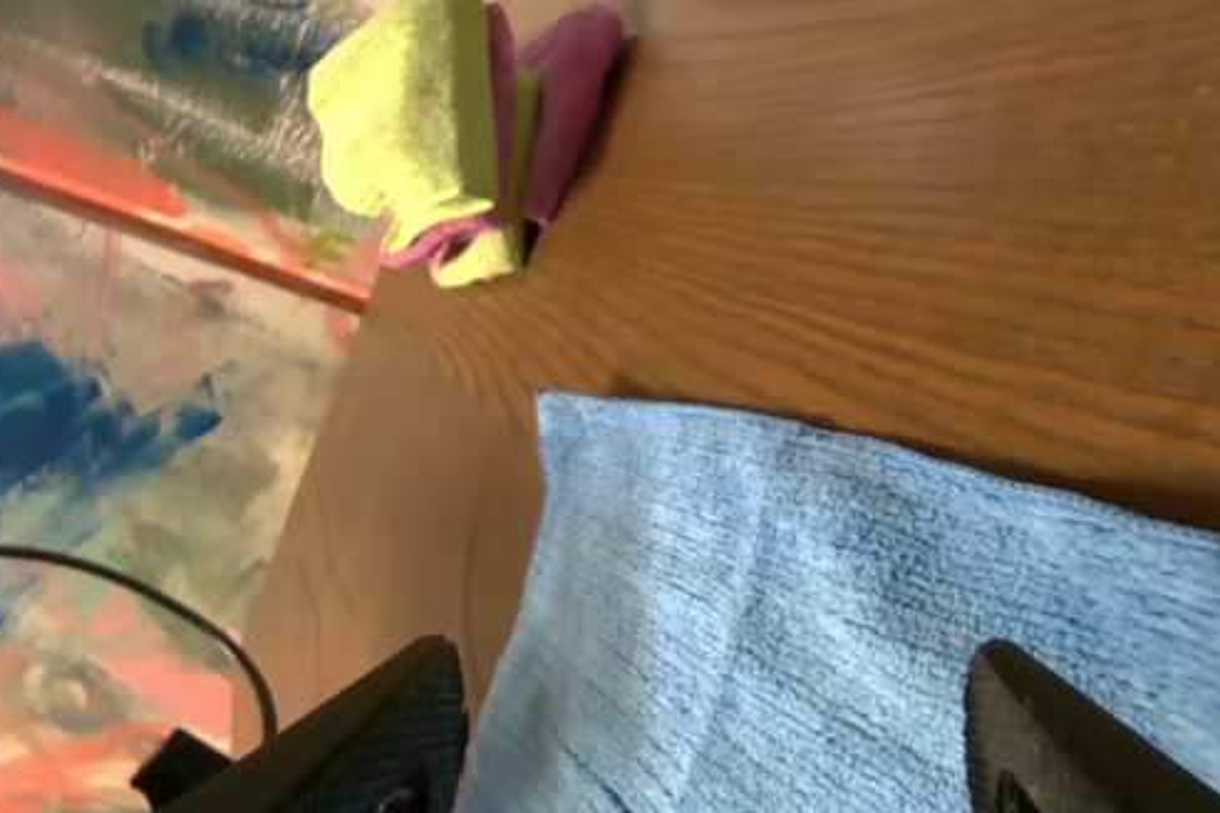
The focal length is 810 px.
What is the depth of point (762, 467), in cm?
23.2
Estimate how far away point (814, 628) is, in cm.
19.7
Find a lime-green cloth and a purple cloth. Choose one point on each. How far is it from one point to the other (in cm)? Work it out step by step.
Lime-green cloth: at (400, 85), depth ≈ 40.2 cm
Purple cloth: at (571, 55), depth ≈ 44.1 cm
Offset across the image ≈ 8.6 cm
Depth offset = 44.1 - 40.2 = 3.9 cm
Total distance = √(offset across the image² + depth offset²) = √(8.6² + 3.9²) = 9.4 cm
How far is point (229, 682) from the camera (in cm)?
114.2
